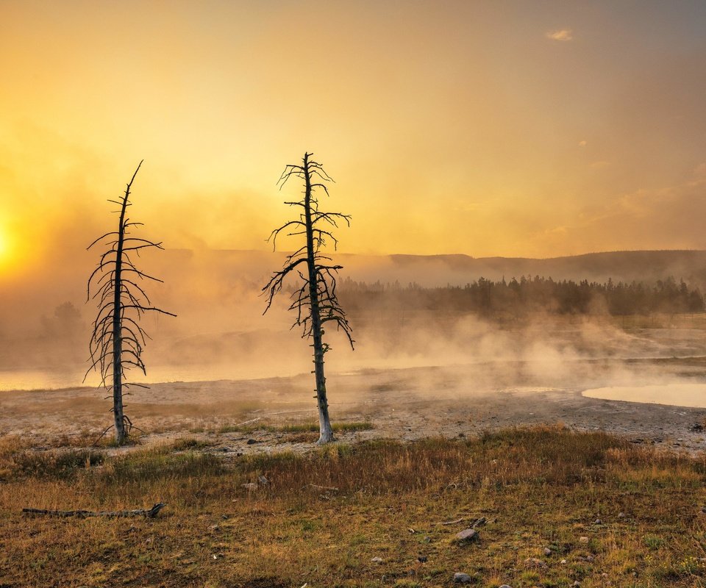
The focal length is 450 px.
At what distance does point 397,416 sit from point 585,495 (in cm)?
1941

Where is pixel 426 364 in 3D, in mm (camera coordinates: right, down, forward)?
(11879, 11521, 73750)

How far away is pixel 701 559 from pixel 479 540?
12.8ft

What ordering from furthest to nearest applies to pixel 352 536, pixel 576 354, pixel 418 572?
pixel 576 354, pixel 352 536, pixel 418 572

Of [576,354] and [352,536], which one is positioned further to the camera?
[576,354]

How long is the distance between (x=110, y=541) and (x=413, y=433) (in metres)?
16.9

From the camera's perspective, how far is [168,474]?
1639cm

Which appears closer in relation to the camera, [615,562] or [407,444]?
[615,562]

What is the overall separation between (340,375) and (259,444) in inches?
1496

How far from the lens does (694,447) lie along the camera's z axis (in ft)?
63.9

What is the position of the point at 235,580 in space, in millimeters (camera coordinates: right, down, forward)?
(-2106, 5143, 8156)

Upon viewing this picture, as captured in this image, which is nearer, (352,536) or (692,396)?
(352,536)

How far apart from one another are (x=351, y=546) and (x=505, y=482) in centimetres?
656

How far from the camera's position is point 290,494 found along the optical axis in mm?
13719

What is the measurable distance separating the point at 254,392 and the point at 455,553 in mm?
42830

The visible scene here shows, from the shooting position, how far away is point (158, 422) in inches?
1336

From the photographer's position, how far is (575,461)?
1625cm

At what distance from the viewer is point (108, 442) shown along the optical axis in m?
25.1

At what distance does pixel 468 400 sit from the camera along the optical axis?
121 feet

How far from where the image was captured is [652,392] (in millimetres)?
38531

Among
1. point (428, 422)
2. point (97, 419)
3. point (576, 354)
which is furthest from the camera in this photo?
point (576, 354)

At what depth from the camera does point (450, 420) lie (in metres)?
28.5

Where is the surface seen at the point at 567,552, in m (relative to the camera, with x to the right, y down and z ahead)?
(4.22, 5.09, 8.95)
